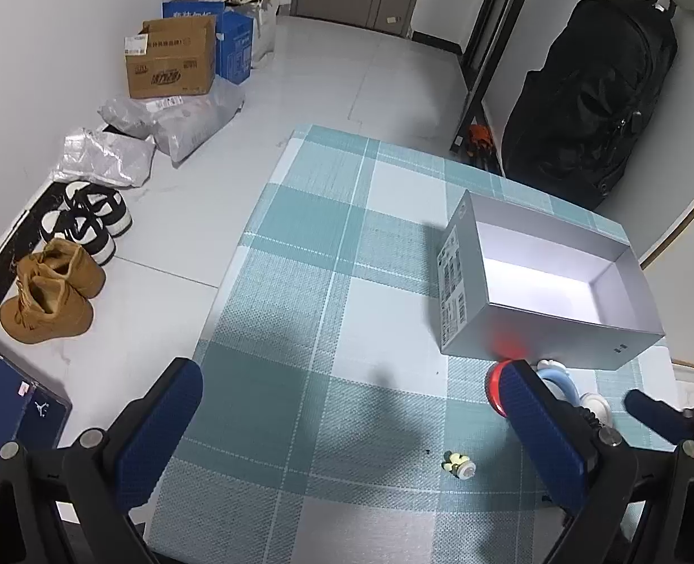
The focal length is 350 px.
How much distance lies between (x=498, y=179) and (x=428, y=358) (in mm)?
250

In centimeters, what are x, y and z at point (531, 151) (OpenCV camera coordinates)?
(32.8, -22.7, 52.1)

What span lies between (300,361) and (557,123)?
536mm

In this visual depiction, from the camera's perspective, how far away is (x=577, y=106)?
1.292 ft

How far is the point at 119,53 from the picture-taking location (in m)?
0.72

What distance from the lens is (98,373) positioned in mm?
534

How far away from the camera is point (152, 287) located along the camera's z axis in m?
0.66

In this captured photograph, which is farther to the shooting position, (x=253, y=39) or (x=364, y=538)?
(x=253, y=39)

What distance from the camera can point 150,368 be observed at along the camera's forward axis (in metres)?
0.57

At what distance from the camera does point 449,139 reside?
47.58 inches

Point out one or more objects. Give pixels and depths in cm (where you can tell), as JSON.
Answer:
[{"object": "silver box", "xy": [454, 289], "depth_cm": 22.1}, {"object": "red badge", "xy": [492, 384]}, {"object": "charm", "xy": [460, 466], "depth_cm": 17.0}, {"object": "cardboard carton", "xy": [172, 60], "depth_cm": 75.4}]

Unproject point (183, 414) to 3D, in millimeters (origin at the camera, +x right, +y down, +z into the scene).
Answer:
(-48, 39, 89)

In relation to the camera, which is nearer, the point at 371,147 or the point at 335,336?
the point at 335,336

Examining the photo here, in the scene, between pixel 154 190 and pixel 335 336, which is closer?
pixel 335 336

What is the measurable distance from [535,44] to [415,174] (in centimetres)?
94.2

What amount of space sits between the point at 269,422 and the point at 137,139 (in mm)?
976

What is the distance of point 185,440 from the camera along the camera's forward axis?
158 mm

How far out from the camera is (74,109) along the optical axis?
0.65 m
